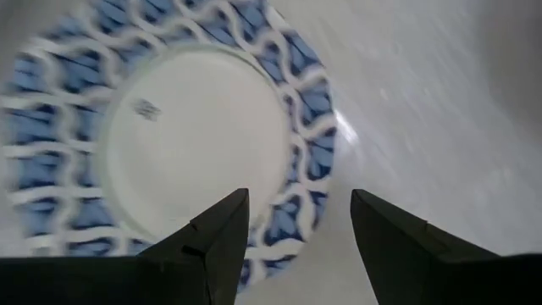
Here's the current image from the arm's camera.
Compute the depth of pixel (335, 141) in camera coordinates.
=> 15 centimeters.
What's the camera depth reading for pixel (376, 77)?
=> 15 centimeters.
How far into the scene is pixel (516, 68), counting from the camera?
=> 14 centimeters.
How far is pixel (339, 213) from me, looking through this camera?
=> 15 centimeters.
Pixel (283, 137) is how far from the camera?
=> 16 centimeters.
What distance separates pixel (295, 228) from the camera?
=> 15 centimeters.
